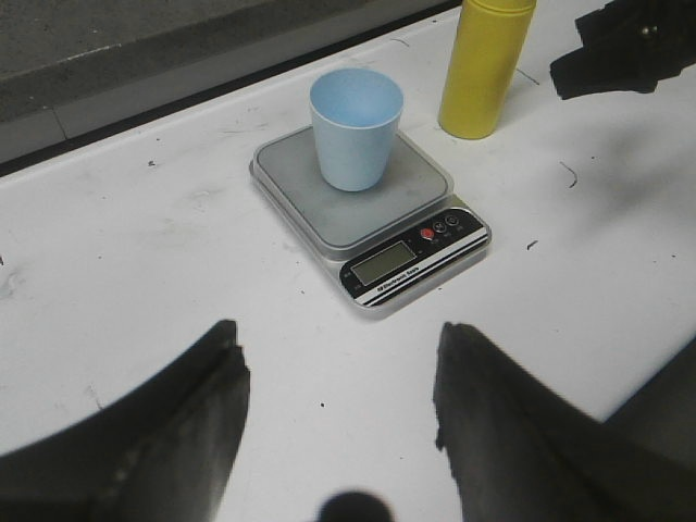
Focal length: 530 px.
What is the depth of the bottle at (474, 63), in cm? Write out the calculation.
True span ≈ 5.9 cm
Edge pixels: (451, 58), (512, 72)
Span in pixels = √((512 − 451)² + (72 − 58)²) = 63 px
Depth = focal length × true span / span in pixels = 530 × 5.9 / 63 = 49.6 cm
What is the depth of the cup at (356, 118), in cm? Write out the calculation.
True span ≈ 10.0 cm
Edge pixels: (356, 69), (356, 190)
Span in pixels = 190 − 69 = 121 px
Depth = focal length × true span / span in pixels = 530 × 10.0 / 121 = 43.8 cm
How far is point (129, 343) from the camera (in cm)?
41.0
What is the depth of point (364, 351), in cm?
41.3
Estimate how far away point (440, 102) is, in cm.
57.9
